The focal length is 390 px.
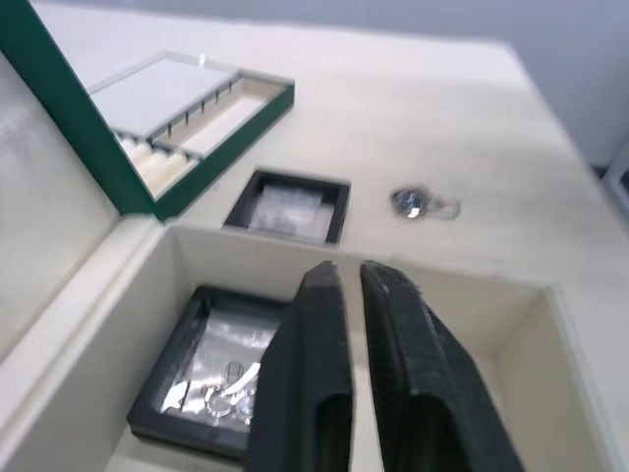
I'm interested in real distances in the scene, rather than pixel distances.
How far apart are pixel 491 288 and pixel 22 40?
0.640 ft

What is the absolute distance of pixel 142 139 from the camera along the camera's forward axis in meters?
0.323

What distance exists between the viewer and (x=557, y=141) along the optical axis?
37.2 cm

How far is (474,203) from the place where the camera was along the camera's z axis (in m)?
0.295

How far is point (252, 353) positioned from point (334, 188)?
0.485 feet

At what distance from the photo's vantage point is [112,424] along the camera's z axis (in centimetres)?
15.1

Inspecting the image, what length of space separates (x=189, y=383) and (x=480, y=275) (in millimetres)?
135

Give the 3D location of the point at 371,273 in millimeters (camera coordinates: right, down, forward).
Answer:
(13, 8, 83)

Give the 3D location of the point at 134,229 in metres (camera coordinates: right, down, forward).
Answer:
(-0.078, -0.003, 0.169)

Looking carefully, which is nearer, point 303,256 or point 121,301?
point 121,301

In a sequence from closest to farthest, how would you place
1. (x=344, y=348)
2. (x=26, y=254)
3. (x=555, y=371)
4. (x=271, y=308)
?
(x=344, y=348), (x=26, y=254), (x=555, y=371), (x=271, y=308)

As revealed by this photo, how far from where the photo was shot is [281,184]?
0.301 meters

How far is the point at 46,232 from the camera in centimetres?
13.4

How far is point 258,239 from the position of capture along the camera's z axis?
169mm

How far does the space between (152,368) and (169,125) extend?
0.233 m

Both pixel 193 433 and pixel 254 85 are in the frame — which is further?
pixel 254 85

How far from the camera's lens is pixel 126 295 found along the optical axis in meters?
0.151

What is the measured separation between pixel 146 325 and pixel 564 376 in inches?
6.55

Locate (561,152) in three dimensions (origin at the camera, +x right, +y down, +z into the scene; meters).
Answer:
(0.230, -0.077, 0.355)

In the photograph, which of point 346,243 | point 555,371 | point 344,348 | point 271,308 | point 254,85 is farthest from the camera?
point 254,85

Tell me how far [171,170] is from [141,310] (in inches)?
6.01

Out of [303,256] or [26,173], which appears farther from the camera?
[303,256]

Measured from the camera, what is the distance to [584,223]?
0.926 ft
